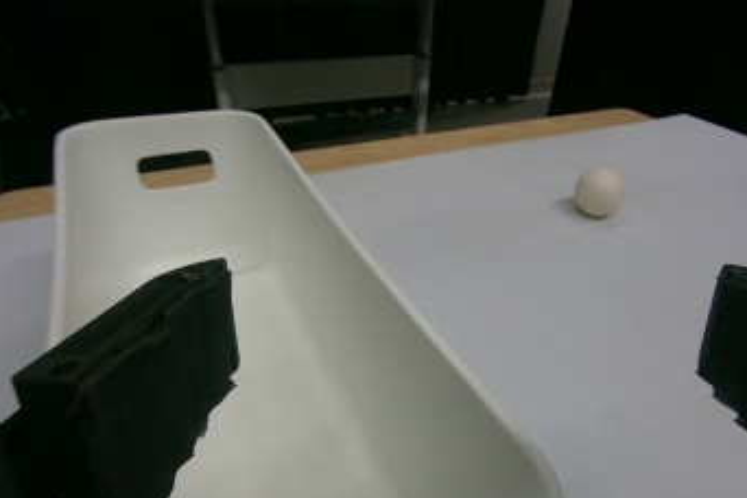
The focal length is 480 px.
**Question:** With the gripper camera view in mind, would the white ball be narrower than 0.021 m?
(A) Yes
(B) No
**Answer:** B

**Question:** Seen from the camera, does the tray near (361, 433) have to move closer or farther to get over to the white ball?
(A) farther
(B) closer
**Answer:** A

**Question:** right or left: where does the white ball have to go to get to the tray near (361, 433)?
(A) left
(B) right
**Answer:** A

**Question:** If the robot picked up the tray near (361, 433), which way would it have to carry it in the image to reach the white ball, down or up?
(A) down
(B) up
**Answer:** B

